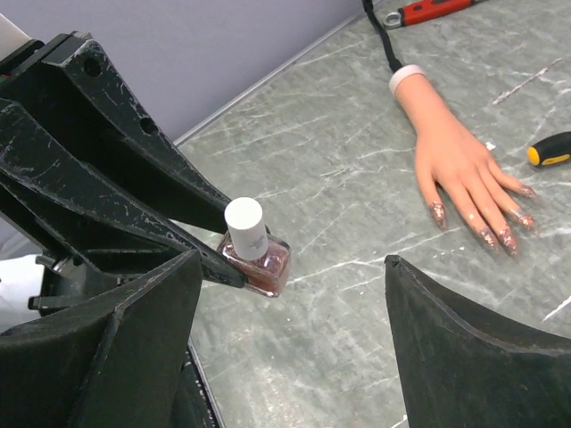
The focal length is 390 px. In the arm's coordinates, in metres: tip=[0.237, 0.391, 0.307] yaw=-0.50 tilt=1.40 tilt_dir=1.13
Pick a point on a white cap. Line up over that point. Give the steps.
White cap: at (244, 220)
Spot straight below the gripper: (397, 367)
Gap right in the picture ≈ -0.019 m
Gap up in the picture ≈ 0.018 m
Picture right, in the arm's axes = (cos(yaw), sin(yaw)) = (cos(-0.50), sin(-0.50)) = (0.878, -0.479)
Picture up, in the arm's axes = (-sin(yaw), cos(yaw)) = (0.479, 0.878)
Move = gap right × picture right + gap up × picture up = -0.019 × (0.878, -0.479) + 0.018 × (0.479, 0.878) = (-0.008, 0.025) m
Goal = tip + move = (0.237, 0.391) + (-0.008, 0.025) = (0.229, 0.416) m
Length of the move = √((-0.008)² + 0.025²) = 0.026 m
Lined up before the move (within 0.02 m)? 0.026 ≥ 0.02, so no
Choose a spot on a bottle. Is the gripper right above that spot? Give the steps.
Bottle: at (255, 251)
Spot straight below the gripper: (397, 367)
Gap right in the picture ≈ -0.026 m
Gap up in the picture ≈ 0.016 m
Picture right, in the arm's axes = (cos(yaw), sin(yaw)) = (cos(-0.50), sin(-0.50)) = (0.878, -0.479)
Picture up, in the arm's axes = (-sin(yaw), cos(yaw)) = (0.479, 0.878)
Move = gap right × picture right + gap up × picture up = -0.026 × (0.878, -0.479) + 0.016 × (0.479, 0.878) = (-0.015, 0.027) m
Goal = tip + move = (0.237, 0.391) + (-0.015, 0.027) = (0.222, 0.418) m
Length of the move = √((-0.015)² + 0.027²) = 0.031 m
Lined up (within 0.02 m)? 0.031 ≥ 0.02, so no
